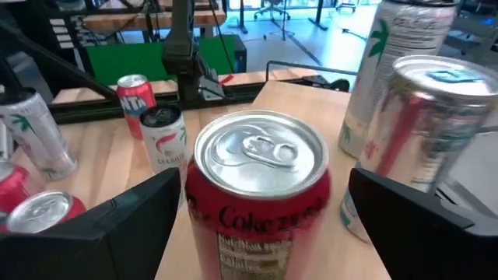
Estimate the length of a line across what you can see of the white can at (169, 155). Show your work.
Physical size: about 5.2 cm
Endpoints: (150, 160), (188, 151)
Size in pixels = sqrt((188 - 150)^2 + (160 - 151)^2) = 39 px
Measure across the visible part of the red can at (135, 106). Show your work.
Physical size: about 6.0 cm
Endpoints: (124, 110), (154, 100)
Size in pixels = sqrt((154 - 124)^2 + (110 - 100)^2) = 32 px
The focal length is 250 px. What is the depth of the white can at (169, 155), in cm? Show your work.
Distance = focal length * physical size / size in pixels = 250 * 5.2 / 39 = 33.3 cm
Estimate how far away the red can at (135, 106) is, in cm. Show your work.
Distance = focal length * physical size / size in pixels = 250 * 6.0 / 32 = 46.9 cm
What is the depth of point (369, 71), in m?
0.226
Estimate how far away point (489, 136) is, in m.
1.969
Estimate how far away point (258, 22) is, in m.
4.392
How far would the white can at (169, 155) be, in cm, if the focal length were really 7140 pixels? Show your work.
Distance = focal length * physical size / size in pixels = 7140 * 5.2 / 39 = 952.0 cm
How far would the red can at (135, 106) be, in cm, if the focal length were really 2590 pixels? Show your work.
Distance = focal length * physical size / size in pixels = 2590 * 6.0 / 32 = 485.6 cm
